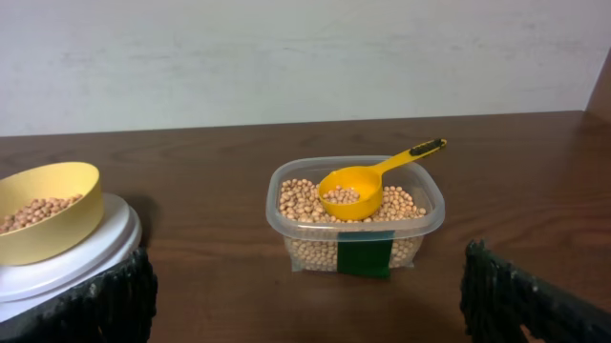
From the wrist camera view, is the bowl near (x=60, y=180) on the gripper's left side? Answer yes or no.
yes
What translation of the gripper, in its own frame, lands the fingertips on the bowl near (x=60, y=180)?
left by 26.4 cm, down by 7.7 cm and forward by 22.3 cm
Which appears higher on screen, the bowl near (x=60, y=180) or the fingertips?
the bowl near (x=60, y=180)
